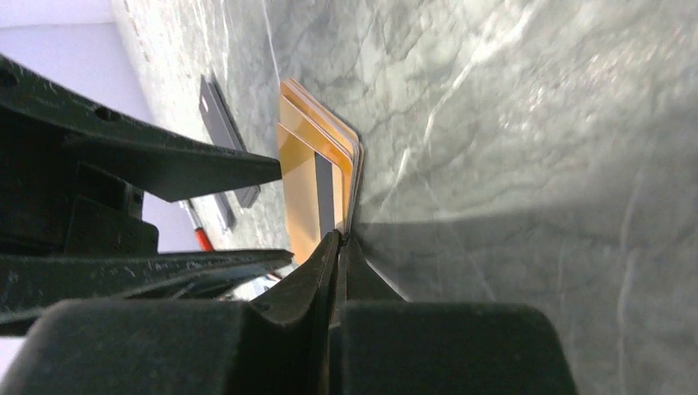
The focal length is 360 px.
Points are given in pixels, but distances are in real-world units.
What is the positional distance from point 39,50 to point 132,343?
3.040 ft

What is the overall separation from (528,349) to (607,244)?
4.8 centimetres

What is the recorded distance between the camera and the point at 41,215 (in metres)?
0.141

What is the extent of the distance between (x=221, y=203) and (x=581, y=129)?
1.144 feet

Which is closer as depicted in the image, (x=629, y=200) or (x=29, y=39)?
(x=629, y=200)

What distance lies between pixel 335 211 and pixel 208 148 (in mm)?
71

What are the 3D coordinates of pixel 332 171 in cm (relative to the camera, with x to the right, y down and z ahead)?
(-0.9, -0.9, 13.6)

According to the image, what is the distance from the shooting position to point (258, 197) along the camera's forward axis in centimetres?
25.6

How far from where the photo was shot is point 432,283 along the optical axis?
4.54 inches

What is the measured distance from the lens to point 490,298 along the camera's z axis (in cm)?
9.5

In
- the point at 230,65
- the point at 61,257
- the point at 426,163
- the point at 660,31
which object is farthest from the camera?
the point at 230,65

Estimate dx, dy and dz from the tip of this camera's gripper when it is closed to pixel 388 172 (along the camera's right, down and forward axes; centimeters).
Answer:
(1.6, -2.6, -3.4)

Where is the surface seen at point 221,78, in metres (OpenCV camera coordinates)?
(-0.087, -0.077, 0.233)

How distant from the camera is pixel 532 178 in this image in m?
0.074

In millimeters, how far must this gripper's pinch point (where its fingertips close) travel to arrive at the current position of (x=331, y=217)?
11

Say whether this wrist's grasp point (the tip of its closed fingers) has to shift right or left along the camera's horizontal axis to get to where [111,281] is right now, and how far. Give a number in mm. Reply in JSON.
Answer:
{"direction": "left", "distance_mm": 84}

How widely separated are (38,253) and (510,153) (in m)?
0.172

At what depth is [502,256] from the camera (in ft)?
0.287

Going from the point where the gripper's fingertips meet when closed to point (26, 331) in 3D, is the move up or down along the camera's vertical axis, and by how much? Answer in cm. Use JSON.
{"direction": "down", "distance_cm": 2.7}

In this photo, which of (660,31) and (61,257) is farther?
(61,257)

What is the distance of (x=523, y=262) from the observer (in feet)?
0.271

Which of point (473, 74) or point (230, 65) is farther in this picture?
point (230, 65)

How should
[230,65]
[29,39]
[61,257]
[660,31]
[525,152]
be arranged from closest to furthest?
[660,31], [525,152], [61,257], [230,65], [29,39]

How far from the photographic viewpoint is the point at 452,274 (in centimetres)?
10.6

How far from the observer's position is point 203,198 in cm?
49.9

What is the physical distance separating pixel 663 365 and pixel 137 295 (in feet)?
0.519

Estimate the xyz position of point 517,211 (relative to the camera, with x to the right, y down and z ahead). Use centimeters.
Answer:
(3.6, 0.3, 8.0)
